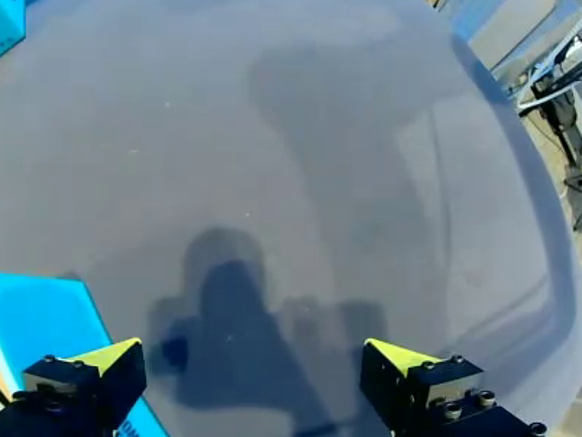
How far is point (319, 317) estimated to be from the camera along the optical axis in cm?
26.6

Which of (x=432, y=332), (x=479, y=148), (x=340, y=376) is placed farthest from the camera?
(x=479, y=148)

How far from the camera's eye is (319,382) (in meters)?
0.253

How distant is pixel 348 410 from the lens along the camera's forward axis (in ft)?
0.826

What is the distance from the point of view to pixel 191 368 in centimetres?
23.7

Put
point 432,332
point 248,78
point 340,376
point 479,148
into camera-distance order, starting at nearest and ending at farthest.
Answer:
point 340,376 < point 432,332 < point 248,78 < point 479,148

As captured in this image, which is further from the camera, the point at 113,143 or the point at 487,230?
the point at 487,230

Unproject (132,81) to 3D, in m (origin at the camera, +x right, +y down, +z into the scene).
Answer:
(-0.173, -0.157, 0.286)

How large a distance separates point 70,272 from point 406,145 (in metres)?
0.376

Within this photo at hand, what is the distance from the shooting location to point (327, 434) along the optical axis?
0.243 m

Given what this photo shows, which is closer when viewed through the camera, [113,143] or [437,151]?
[113,143]

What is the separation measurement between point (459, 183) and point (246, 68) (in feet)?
0.915

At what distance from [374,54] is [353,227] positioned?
235 mm

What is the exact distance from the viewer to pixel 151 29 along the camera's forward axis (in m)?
0.306

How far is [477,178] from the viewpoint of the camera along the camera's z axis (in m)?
0.335

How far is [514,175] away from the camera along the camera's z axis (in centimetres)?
35.2

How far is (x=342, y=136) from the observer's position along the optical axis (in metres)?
0.310

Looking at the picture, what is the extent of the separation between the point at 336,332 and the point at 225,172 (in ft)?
0.593

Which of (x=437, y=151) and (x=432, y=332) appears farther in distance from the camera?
(x=437, y=151)

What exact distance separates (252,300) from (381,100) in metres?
0.263

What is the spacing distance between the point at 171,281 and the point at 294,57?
11.02 inches

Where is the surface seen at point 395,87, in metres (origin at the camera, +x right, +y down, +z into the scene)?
(0.133, -0.161, 0.341)

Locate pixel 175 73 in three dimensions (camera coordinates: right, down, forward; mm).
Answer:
(-124, -164, 296)
